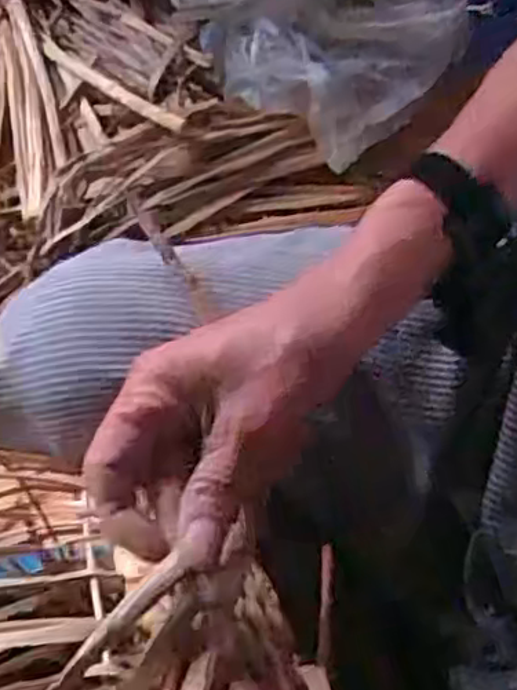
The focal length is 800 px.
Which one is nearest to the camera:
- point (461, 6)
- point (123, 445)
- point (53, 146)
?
point (123, 445)

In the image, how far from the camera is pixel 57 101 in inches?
39.98

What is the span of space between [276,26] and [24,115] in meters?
0.337

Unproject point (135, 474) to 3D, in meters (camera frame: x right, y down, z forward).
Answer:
(-0.052, 0.054, 0.356)

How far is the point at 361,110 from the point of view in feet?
2.996

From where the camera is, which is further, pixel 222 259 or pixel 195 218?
pixel 195 218

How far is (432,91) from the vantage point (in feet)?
3.015

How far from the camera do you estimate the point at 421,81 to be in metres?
0.906

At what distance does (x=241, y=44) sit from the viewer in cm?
97.9

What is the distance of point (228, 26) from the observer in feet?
3.199

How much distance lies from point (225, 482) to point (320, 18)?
0.771 meters

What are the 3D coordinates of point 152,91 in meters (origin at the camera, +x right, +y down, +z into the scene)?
(-0.134, -0.321, 0.985)

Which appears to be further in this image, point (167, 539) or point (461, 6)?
point (461, 6)

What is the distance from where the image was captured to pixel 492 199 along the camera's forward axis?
1.426 ft

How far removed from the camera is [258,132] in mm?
962

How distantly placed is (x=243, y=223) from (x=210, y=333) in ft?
1.954

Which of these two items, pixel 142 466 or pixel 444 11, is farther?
pixel 444 11

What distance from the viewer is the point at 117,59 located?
101.9 centimetres

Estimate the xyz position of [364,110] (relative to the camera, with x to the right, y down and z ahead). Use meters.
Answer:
(0.125, -0.276, 0.915)

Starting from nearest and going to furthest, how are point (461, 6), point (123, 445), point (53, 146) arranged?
1. point (123, 445)
2. point (461, 6)
3. point (53, 146)

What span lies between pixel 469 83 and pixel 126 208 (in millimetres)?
433

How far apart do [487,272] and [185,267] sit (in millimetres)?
168

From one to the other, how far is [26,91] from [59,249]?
259mm
